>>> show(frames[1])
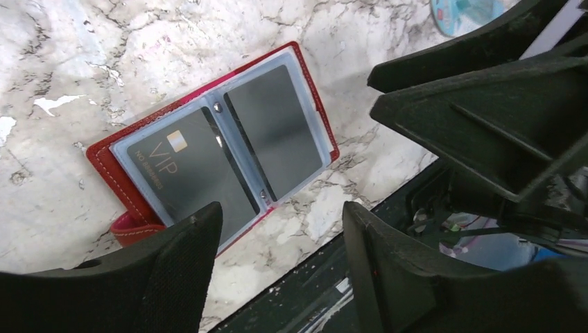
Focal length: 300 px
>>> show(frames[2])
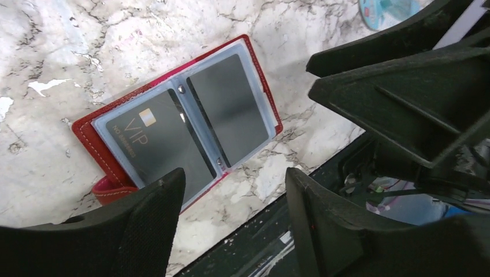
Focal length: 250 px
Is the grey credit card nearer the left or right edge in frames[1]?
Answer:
left
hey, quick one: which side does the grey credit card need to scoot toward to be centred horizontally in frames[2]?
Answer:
right
